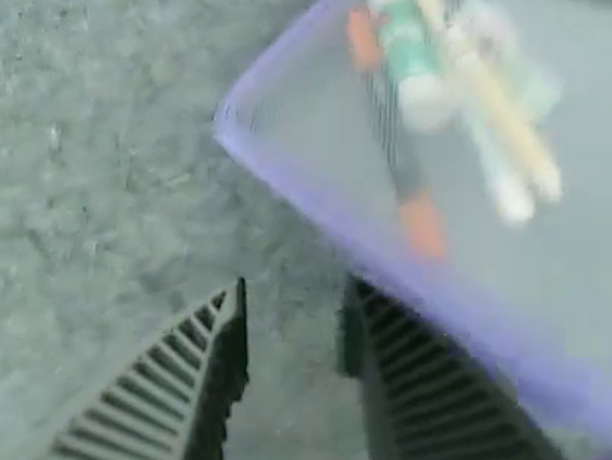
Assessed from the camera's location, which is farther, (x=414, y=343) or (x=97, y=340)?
(x=97, y=340)

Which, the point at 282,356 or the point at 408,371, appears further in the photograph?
the point at 282,356

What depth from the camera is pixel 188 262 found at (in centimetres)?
29.5

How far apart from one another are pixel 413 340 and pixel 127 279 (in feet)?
0.699

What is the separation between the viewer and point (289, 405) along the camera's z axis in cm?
29.8

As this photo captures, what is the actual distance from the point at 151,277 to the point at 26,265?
52 millimetres

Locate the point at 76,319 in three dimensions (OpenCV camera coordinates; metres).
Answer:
(-0.097, 0.038, 0.288)

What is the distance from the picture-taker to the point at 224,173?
0.300m

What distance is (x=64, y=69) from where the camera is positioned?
293mm

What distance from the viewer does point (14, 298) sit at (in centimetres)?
28.5

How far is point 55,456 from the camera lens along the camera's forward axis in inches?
3.31

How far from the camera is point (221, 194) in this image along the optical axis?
0.299m

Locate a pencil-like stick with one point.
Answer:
(493, 98)

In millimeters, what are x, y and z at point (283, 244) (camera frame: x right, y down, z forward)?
(-10, 7, 302)

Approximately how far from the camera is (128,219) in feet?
0.962

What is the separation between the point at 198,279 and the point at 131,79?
94 mm

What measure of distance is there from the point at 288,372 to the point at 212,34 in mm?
156

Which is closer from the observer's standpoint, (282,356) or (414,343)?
(414,343)
